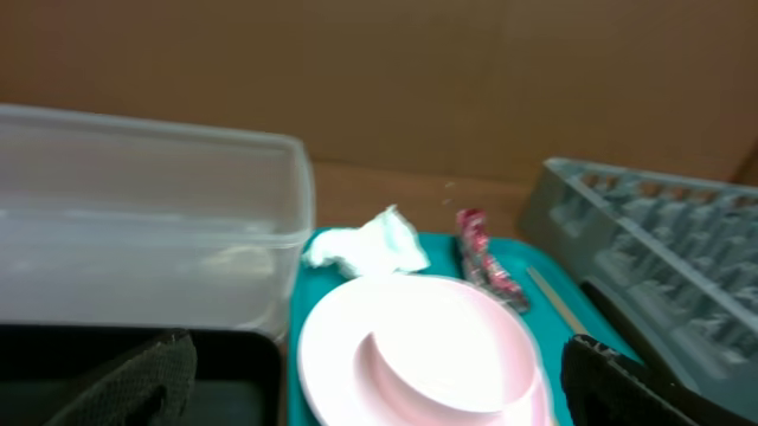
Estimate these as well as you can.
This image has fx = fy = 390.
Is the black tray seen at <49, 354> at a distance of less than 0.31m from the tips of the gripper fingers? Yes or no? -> yes
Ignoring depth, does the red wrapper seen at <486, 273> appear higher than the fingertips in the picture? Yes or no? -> yes
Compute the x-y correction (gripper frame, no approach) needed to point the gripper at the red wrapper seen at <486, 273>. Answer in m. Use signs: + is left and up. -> (-0.107, -0.155)
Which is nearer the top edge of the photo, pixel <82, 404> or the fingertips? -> the fingertips
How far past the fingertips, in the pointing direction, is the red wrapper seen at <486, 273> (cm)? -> 25.4
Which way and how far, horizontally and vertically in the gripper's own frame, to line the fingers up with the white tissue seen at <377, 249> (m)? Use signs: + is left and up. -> (0.004, -0.134)
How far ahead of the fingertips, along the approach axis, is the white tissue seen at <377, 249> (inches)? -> 10.6
